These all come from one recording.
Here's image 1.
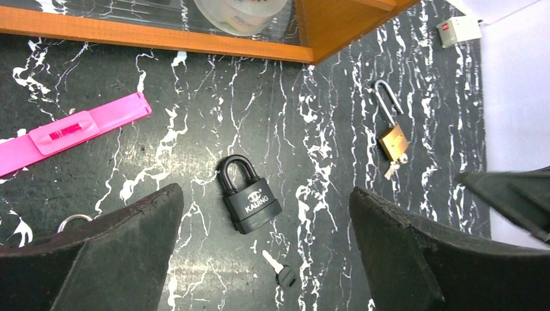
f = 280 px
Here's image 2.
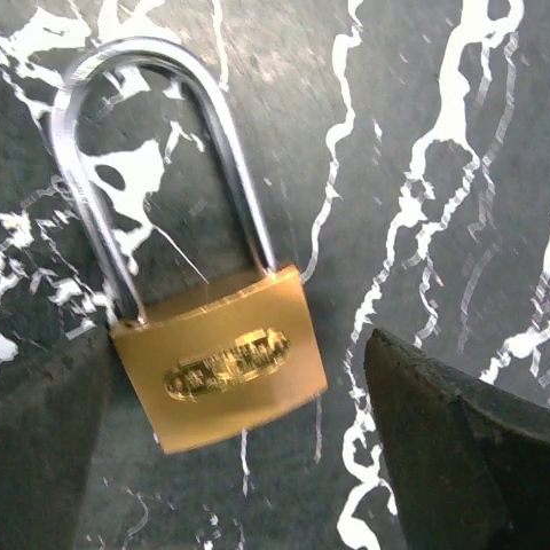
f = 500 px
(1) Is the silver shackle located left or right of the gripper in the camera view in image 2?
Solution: left
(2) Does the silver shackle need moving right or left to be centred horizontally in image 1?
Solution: left
